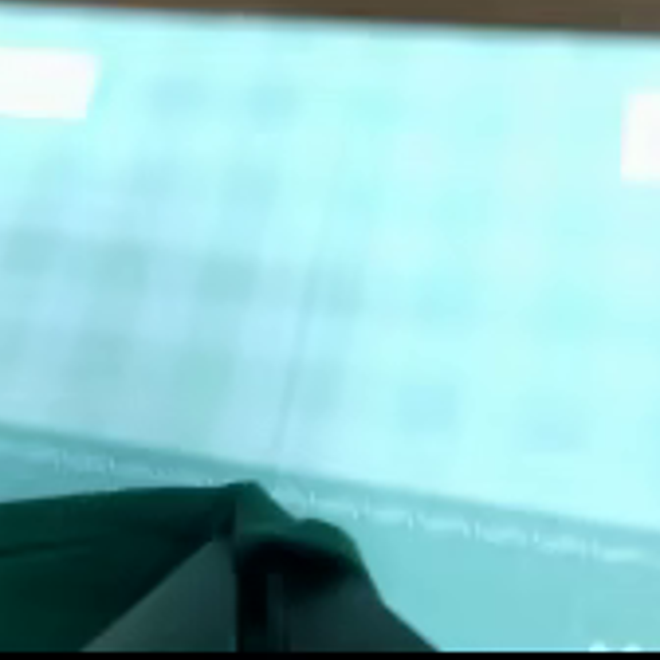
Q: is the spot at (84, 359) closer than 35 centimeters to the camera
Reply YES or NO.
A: NO
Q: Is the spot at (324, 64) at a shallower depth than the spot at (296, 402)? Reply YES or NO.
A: NO
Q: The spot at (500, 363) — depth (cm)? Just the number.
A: 61.8
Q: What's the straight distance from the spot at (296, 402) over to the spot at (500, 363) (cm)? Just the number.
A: 14.0
